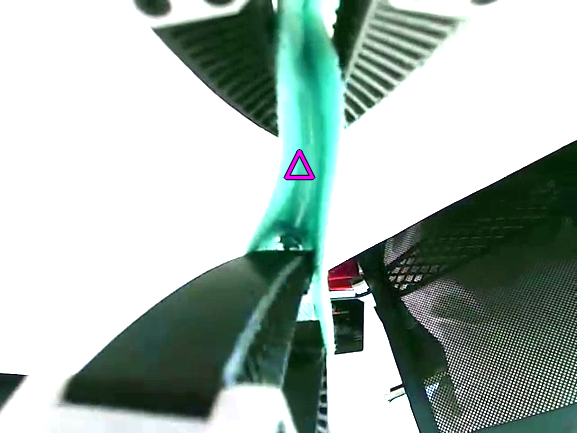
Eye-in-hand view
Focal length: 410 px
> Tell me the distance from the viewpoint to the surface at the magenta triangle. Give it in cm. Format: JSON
{"answer_cm": 10.0}
